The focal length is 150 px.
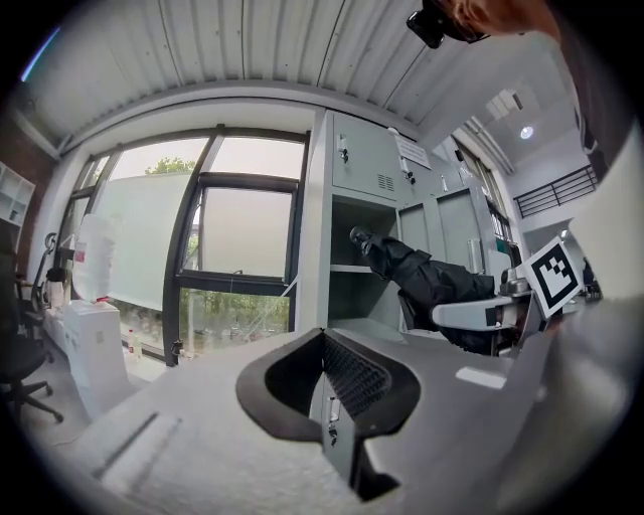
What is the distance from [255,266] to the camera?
1.15 meters

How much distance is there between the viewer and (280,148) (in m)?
1.35

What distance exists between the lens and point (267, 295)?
38.86 inches

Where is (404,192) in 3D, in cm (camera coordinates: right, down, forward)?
(32.3, -24.4, 52.6)

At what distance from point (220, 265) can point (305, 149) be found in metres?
1.31

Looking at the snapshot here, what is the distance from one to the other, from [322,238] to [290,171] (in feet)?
4.01

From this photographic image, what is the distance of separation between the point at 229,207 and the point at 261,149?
0.70 m

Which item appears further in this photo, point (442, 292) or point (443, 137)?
point (443, 137)

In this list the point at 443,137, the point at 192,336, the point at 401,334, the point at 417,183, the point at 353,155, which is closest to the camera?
the point at 401,334

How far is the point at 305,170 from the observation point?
1.23 metres

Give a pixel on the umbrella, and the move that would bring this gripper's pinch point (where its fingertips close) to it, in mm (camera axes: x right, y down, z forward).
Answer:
(419, 278), offset (132, -20, 85)

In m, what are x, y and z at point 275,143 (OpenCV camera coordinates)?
(-0.482, -1.171, 1.342)

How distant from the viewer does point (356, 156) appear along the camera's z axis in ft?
1.64

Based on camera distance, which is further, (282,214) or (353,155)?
(282,214)

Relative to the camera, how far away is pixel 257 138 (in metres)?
1.29

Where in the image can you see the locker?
[347,240]

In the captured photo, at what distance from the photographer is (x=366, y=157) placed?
20.22 inches

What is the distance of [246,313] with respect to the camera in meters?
1.07

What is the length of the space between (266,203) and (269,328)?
1035 mm
